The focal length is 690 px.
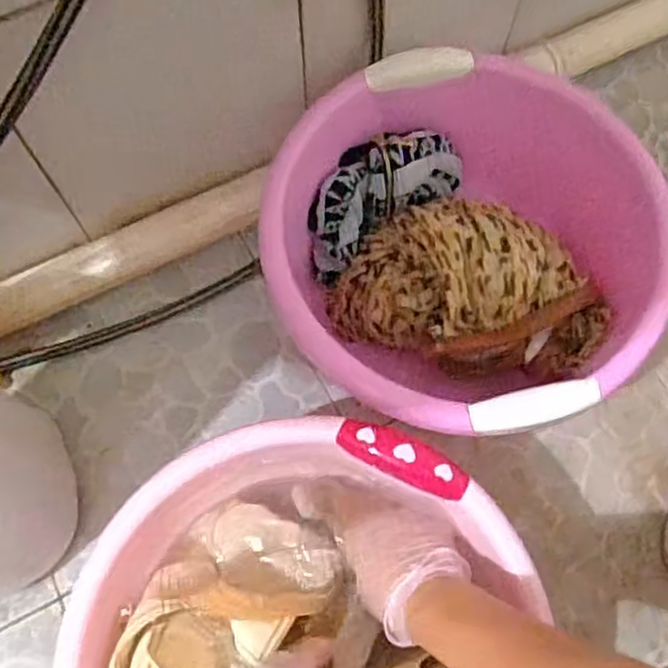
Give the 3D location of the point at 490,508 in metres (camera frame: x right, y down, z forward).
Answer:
(0.113, 0.126, 0.502)

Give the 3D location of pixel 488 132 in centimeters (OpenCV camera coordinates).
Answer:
(14.5, -19.0, 65.1)

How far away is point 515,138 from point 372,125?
0.433 ft

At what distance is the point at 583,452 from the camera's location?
0.651 metres

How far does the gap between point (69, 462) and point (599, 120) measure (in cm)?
55.8

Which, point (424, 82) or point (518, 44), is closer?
point (424, 82)

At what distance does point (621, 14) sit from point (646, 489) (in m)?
0.530

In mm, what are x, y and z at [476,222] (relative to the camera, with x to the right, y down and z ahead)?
(128, -100, 622)

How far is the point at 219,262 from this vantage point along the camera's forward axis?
2.338 feet

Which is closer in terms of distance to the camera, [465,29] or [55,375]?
[55,375]

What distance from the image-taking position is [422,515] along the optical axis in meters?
0.544

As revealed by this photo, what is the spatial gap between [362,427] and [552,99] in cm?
33.1

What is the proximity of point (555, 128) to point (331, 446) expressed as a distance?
0.343 meters

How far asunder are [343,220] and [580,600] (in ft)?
1.317

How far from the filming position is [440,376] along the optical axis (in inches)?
24.93

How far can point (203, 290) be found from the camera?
71.6 centimetres

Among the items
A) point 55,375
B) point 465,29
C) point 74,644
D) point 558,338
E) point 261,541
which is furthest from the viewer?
point 465,29

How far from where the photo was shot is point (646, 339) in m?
0.527

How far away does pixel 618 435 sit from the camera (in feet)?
2.148

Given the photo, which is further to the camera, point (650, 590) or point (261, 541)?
point (650, 590)

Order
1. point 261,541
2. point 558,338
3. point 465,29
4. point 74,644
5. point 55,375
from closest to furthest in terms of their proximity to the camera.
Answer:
1. point 74,644
2. point 261,541
3. point 558,338
4. point 55,375
5. point 465,29

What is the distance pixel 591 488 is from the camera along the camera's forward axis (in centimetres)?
64.2

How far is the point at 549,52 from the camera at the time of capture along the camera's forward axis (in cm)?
75.4
